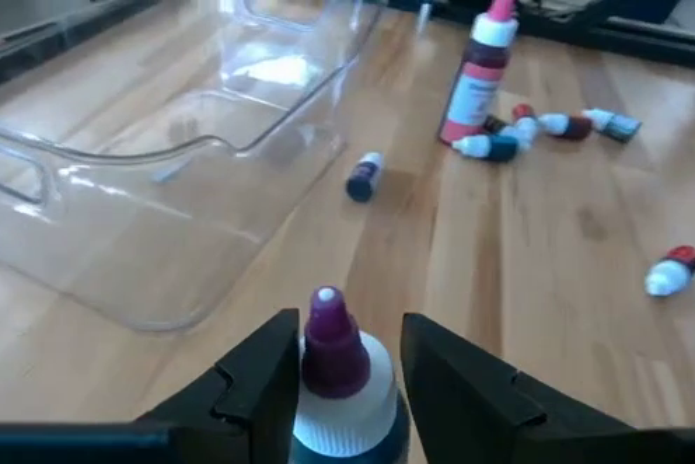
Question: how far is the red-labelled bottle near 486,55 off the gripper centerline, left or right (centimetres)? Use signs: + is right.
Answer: 10.7

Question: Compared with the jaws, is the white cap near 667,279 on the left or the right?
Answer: right

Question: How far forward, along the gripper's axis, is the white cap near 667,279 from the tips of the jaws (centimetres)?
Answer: 13.6

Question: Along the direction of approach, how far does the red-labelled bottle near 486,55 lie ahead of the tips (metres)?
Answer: 0.246

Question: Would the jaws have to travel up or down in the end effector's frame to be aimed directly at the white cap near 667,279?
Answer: down

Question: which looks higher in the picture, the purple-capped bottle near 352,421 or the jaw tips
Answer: the jaw tips

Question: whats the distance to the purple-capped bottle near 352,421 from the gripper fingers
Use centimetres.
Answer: 2.2

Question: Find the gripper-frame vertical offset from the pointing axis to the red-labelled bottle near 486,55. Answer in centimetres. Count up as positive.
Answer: 7.9

